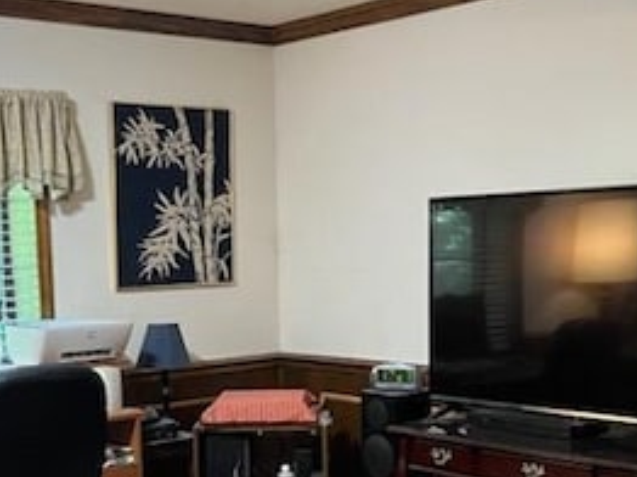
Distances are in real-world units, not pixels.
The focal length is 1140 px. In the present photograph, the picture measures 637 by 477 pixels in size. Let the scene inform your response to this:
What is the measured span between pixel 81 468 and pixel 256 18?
97.1 inches

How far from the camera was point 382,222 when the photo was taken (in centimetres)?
507

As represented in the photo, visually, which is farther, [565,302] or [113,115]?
[113,115]

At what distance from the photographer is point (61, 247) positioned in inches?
192

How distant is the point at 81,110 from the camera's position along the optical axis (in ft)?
16.1

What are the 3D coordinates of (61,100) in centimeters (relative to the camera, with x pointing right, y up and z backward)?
(-108, 57, -483)

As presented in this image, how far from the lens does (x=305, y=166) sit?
5.45 meters

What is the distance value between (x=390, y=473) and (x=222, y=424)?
76cm

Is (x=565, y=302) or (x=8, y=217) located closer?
(x=565, y=302)

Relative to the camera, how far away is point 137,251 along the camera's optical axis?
509 centimetres

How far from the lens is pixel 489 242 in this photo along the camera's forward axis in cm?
414

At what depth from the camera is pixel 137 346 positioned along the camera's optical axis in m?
5.07

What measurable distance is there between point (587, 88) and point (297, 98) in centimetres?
160

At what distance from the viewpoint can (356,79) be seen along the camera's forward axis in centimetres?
519

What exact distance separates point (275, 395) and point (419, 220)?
962 millimetres

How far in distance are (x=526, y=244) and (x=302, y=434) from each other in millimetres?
1426

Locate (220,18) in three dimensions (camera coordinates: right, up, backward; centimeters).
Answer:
(-45, 99, -531)

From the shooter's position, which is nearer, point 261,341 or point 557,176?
point 557,176

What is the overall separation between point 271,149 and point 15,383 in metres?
2.45

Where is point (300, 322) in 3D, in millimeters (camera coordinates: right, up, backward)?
(-89, -407, -5493)

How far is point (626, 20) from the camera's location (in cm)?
418
